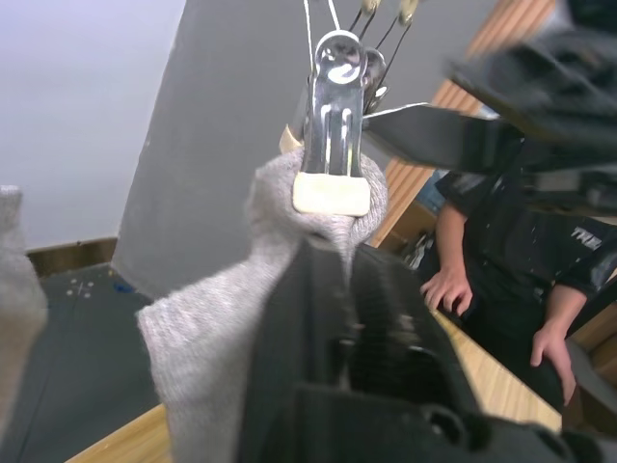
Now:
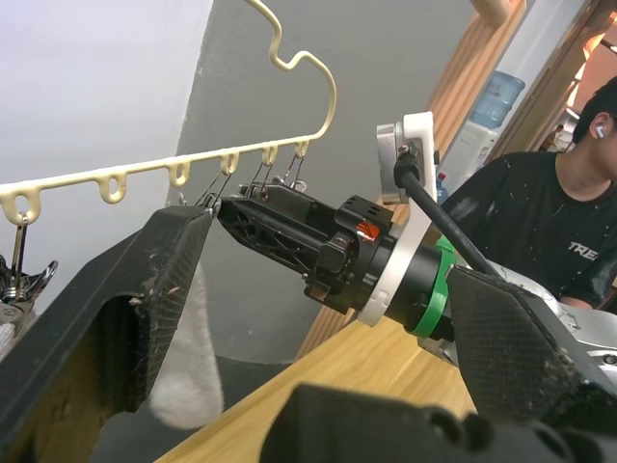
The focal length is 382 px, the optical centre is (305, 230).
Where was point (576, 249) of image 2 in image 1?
[580, 236]
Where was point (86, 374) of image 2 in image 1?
on the gripper
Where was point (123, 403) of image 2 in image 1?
on the gripper
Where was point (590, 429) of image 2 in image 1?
on the gripper
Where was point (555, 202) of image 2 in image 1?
hidden
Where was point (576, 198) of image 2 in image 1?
hidden
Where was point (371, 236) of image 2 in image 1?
moved
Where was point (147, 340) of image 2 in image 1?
on the gripper
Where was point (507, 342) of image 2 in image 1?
on the gripper
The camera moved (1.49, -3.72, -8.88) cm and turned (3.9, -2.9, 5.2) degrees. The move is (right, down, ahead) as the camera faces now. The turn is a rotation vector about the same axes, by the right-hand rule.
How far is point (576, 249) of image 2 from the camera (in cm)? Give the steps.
Same point in image 1: (580, 236)
Lens distortion: too large to triangulate
Depth ≈ 93.8 cm
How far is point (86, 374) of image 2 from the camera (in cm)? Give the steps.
Same point in image 1: it moves with the camera, so can't triangulate
Depth ≈ 6.1 cm
